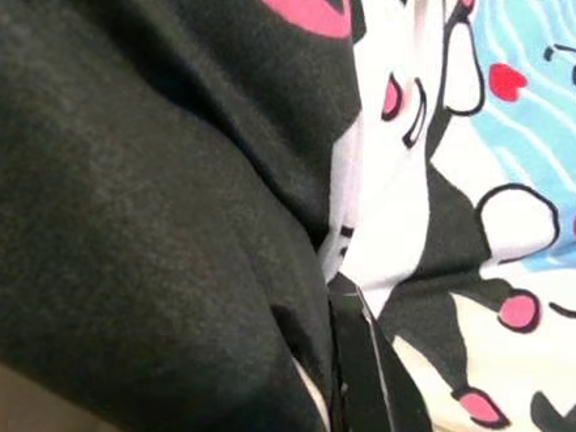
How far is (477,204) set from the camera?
0.122m

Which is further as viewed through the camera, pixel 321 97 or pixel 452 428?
pixel 452 428

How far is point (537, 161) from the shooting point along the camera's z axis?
128 millimetres

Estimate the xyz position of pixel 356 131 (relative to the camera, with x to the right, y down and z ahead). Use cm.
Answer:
(1.1, -1.3, 8.8)

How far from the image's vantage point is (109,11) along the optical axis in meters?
0.064

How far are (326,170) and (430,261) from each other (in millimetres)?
41

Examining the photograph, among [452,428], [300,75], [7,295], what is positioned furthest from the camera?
[452,428]

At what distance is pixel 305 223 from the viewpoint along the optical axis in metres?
0.090

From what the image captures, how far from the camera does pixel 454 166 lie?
0.123m

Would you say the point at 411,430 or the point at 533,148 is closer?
the point at 411,430

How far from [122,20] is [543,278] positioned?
10.2cm

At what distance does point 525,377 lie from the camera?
112mm

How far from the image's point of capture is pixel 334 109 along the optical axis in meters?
0.081

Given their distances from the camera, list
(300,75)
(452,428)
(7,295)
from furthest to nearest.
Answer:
1. (452,428)
2. (300,75)
3. (7,295)

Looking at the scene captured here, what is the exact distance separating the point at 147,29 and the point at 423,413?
6.3 centimetres

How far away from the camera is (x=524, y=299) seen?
0.119 m

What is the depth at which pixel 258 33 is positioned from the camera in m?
0.071

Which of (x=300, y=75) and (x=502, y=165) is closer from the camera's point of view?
(x=300, y=75)

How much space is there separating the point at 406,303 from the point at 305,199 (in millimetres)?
42

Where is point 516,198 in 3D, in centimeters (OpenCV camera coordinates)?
(5.1, -0.4, 12.4)

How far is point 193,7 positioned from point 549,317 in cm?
9.6

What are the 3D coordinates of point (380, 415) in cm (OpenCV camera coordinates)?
(1.2, 2.7, 7.2)

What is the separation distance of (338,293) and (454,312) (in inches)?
1.46
